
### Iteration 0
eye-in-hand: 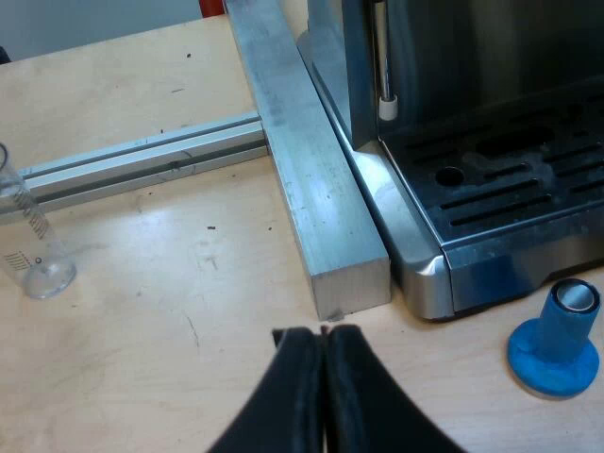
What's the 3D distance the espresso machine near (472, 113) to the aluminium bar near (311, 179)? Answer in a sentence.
They're about 5.2 in apart.
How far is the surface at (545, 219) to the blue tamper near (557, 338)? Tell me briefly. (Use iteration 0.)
About 3.1 in apart.

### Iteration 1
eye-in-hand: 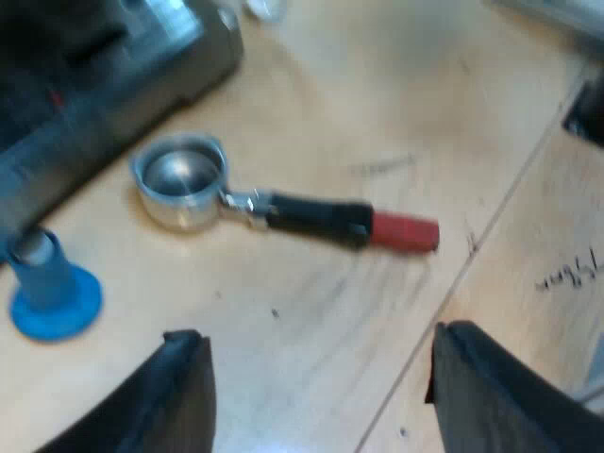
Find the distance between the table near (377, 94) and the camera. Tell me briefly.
Estimated at 19.7 in.
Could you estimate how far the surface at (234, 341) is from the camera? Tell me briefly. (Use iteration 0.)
Close to 15.0 in.

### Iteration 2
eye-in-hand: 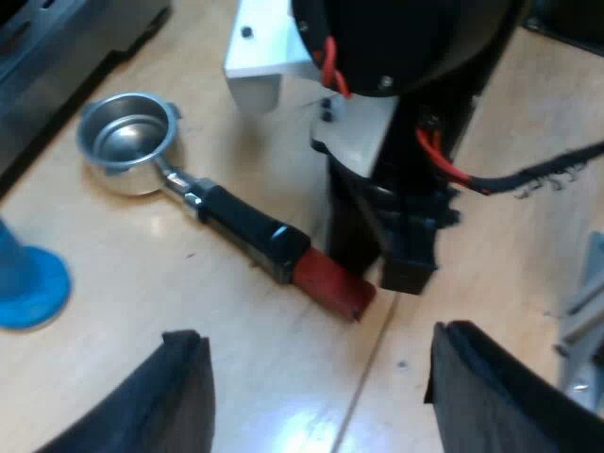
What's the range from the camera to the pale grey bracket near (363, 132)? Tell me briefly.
Roughly 9.4 in.
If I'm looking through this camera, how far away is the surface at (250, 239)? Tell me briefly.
12.9 in or so.
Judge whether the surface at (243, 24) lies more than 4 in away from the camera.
yes
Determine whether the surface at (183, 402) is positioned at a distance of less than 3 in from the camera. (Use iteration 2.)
no
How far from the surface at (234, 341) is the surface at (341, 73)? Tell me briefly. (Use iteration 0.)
About 7.9 in, straight-line.

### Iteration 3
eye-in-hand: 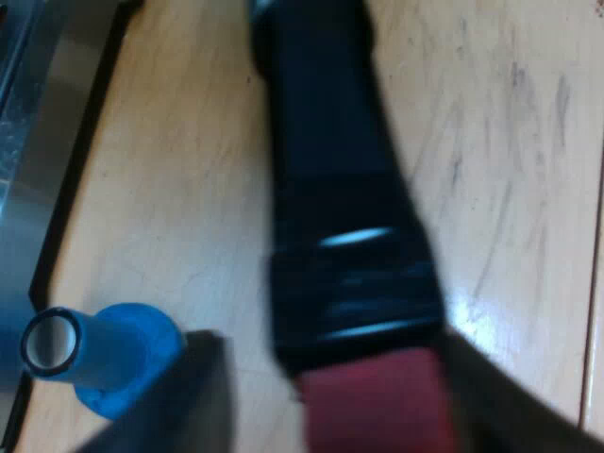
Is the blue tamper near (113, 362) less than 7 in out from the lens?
no
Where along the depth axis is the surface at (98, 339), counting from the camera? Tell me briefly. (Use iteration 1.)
13.2 in from the camera.
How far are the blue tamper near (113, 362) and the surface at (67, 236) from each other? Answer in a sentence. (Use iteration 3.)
It's about 3.6 in.
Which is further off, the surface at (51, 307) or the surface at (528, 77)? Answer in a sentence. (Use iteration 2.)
My answer is the surface at (528, 77).
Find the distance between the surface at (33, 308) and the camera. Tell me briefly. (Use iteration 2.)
Looks like 12.2 in.
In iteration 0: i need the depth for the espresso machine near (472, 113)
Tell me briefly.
Roughly 16.9 in.
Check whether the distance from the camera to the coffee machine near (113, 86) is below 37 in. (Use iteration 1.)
yes
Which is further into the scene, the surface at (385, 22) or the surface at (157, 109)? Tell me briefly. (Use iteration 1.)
The surface at (385, 22).
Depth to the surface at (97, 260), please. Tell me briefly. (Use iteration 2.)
Depth: 13.5 in.
